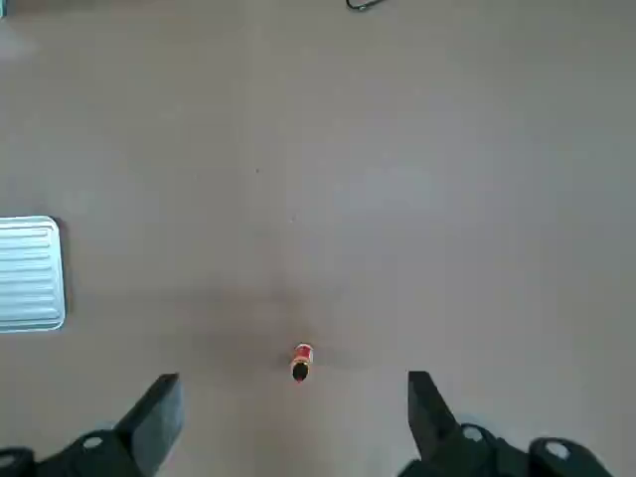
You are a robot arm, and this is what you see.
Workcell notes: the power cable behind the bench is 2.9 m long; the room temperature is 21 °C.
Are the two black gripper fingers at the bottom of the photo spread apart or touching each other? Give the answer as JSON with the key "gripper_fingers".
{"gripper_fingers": "spread apart"}
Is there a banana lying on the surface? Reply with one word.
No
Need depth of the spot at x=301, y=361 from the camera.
approximately 23.0 inches
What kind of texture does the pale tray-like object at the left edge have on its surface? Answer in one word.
Ridged
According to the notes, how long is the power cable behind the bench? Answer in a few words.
2.9 m long
